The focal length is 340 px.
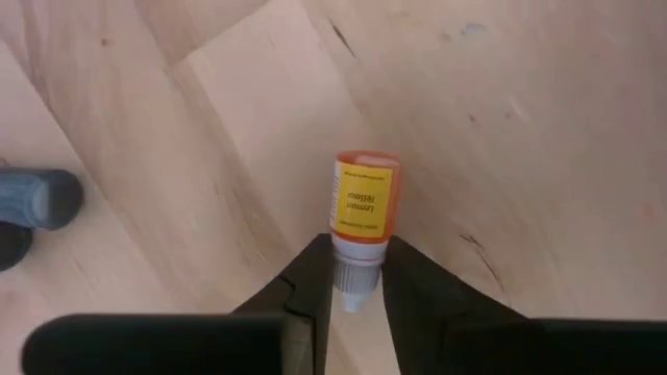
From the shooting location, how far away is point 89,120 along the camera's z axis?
0.362 feet

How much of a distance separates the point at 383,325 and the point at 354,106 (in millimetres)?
72

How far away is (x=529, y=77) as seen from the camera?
94mm

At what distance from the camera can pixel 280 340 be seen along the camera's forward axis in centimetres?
4.0

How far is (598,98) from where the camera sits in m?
0.093

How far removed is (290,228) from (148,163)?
0.169ft

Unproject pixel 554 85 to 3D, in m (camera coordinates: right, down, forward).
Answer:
(0.063, -0.029, 0.094)

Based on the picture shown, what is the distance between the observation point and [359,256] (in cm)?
9.2

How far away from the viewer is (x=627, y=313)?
104 millimetres

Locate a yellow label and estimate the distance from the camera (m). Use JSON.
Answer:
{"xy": [363, 206], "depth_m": 0.088}

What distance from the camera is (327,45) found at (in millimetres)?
98

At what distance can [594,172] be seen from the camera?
9.7cm

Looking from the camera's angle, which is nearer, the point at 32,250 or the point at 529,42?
the point at 529,42

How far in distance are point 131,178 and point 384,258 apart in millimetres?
87

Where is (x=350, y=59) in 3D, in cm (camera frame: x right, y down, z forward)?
(0.6, -3.8, 9.8)

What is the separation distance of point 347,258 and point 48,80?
0.368ft
